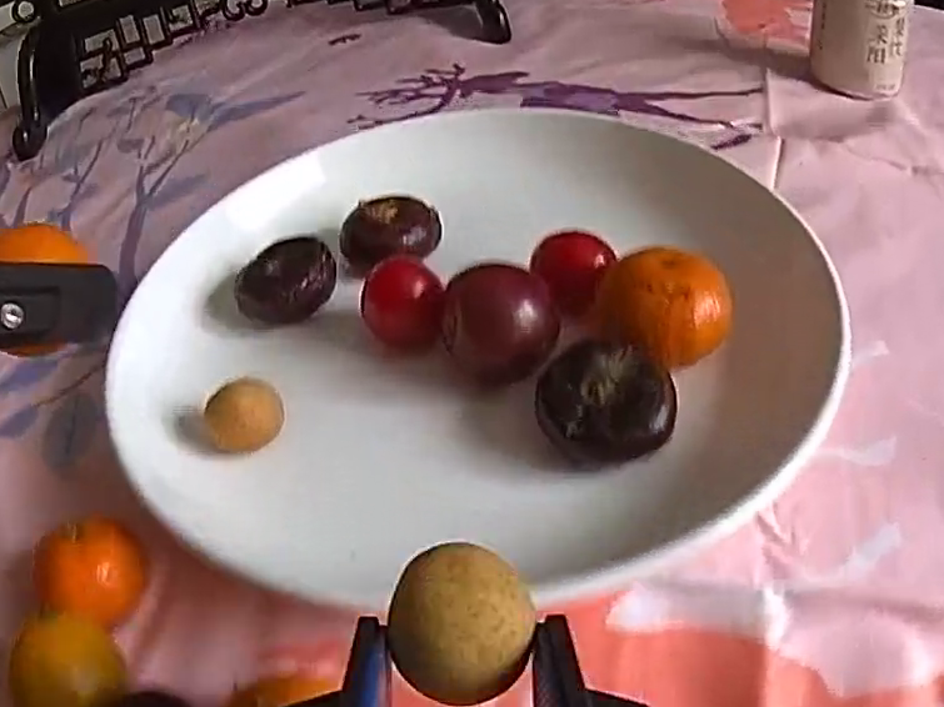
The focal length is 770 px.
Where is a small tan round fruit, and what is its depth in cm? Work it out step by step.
Location: (460, 622)
Endpoints: (435, 701), (486, 548)
Size in pixels = sqrt((486 - 435)^2 + (701 - 548)^2) = 161 px
Physical size ≈ 2.5 cm
Distance = focal length * physical size / size in pixels = 770 * 2.5 / 161 = 12.0 cm
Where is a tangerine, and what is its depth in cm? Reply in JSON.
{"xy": [662, 305], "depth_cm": 23.1}
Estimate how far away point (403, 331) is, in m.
0.26
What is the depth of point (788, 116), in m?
0.38
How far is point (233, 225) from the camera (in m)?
0.31
